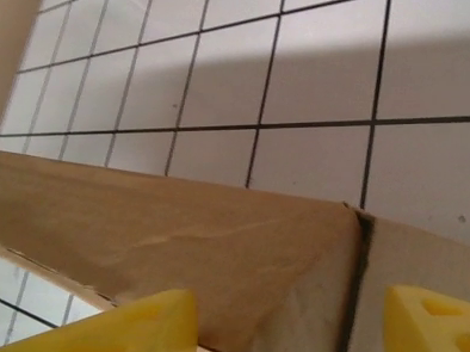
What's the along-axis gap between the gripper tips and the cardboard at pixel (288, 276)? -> 1.3 cm
